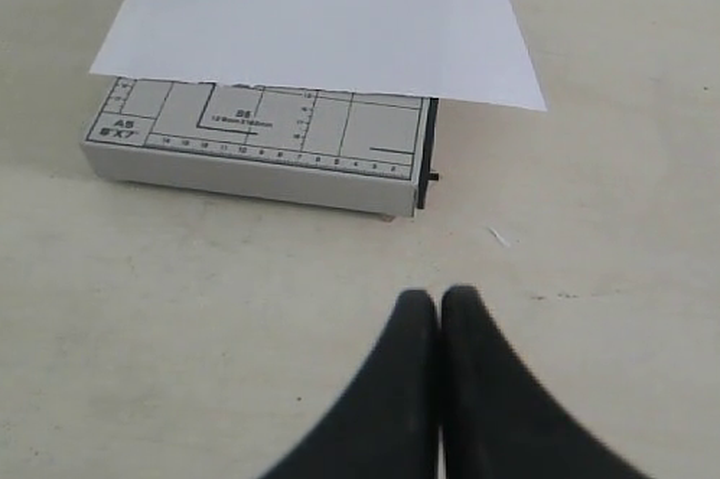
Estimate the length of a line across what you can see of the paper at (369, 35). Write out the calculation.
Real size ≈ 24.9 cm
Endpoints: (119, 15), (526, 48)
Apparent size = √((526 − 119)² + (48 − 15)²) = 408 px
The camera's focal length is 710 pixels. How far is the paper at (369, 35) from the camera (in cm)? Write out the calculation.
Depth = focal length × real size / apparent size = 710 × 24.9 / 408 = 43.3 cm
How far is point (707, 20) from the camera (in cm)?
52.6
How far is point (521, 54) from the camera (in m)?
0.439
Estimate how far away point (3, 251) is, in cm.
37.4
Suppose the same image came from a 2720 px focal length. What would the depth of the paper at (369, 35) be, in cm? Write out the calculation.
Depth = focal length × real size / apparent size = 2720 × 24.9 / 408 = 166.0 cm
